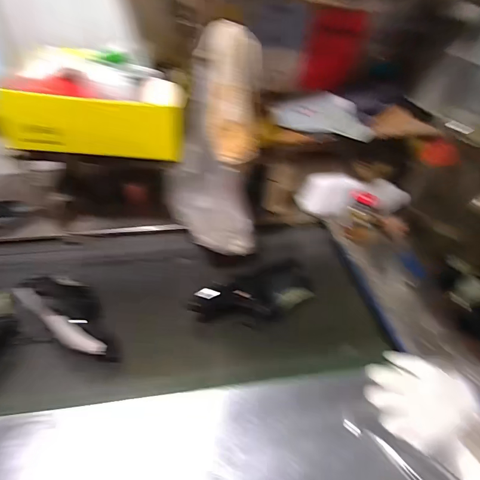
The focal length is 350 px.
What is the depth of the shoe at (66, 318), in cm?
72.3
